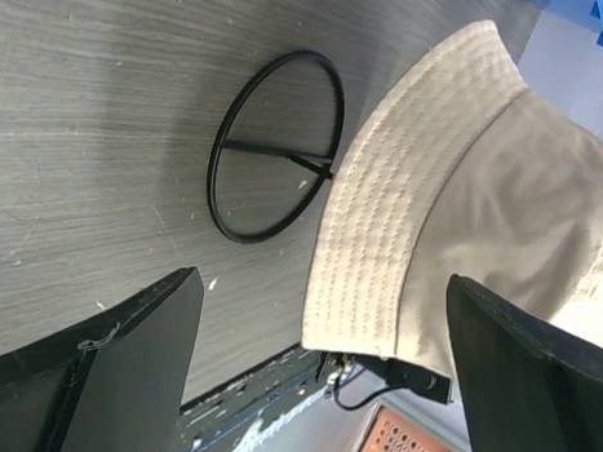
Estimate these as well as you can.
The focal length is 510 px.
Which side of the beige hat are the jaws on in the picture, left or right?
left

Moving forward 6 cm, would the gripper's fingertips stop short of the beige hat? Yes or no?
Yes

